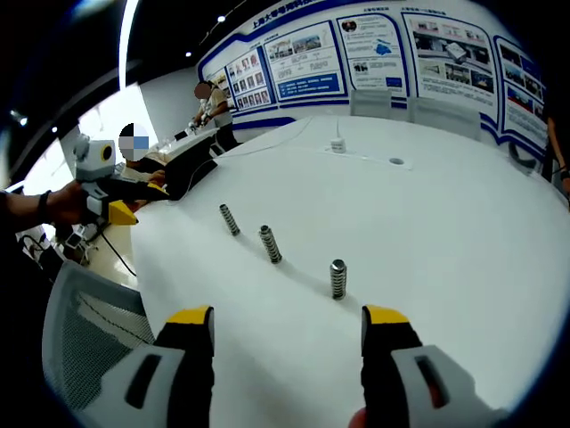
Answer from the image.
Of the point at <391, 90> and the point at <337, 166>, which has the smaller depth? The point at <337, 166>
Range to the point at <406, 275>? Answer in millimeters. 186mm
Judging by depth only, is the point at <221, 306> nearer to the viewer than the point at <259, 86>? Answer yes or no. Yes
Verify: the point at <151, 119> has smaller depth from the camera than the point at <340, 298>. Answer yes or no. No
